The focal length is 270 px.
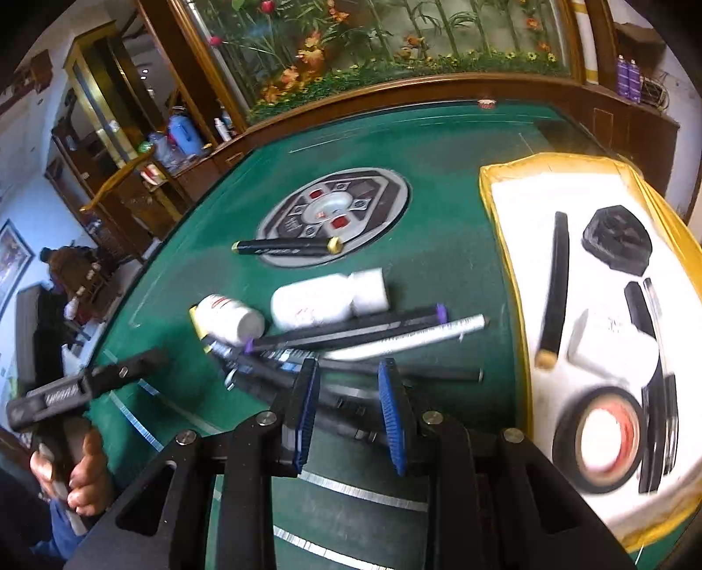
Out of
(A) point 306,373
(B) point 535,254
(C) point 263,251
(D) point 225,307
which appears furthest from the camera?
(C) point 263,251

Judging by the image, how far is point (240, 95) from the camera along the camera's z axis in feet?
3.753

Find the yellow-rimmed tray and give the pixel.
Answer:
[496,219]

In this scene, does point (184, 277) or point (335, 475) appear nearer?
point (335, 475)

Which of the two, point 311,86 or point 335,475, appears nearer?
point 335,475

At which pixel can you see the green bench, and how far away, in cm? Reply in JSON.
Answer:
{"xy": [448, 263], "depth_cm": 20.0}

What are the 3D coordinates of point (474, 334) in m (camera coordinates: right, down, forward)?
(0.079, 0.025, 0.158)

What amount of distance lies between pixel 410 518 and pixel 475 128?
1.637 feet

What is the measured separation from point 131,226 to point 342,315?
3598 mm

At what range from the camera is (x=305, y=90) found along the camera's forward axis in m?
1.068

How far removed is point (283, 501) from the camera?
12.6cm

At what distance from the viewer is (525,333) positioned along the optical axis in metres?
0.108

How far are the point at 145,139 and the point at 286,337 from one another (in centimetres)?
233.1

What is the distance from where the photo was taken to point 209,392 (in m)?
0.197

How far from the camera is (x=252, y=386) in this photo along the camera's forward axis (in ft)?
0.566

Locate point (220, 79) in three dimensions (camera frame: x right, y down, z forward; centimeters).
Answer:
(-72.4, -120.8, 101.4)

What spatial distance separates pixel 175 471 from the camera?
0.049 meters

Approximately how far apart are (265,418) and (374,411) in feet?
0.258

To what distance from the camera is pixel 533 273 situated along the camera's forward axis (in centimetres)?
16.2
